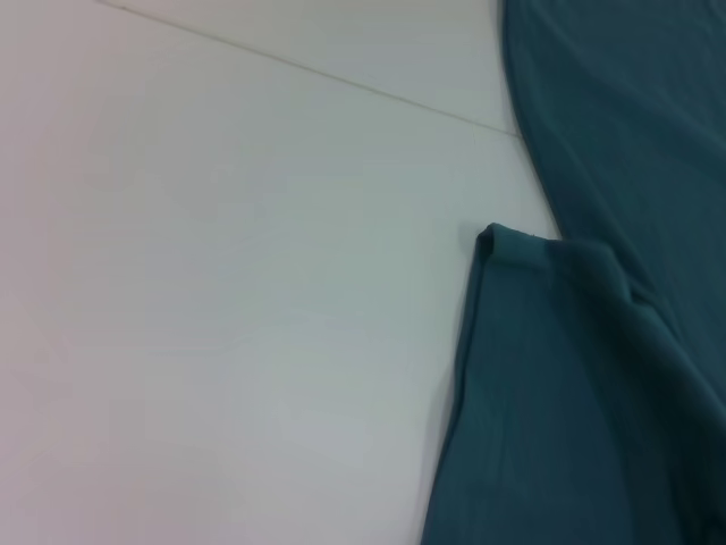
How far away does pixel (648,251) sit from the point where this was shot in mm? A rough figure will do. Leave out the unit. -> 344
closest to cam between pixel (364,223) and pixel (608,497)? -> pixel (608,497)
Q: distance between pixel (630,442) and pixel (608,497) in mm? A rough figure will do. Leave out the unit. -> 28
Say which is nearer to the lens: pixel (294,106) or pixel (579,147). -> pixel (294,106)
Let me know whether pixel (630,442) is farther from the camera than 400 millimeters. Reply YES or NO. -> NO
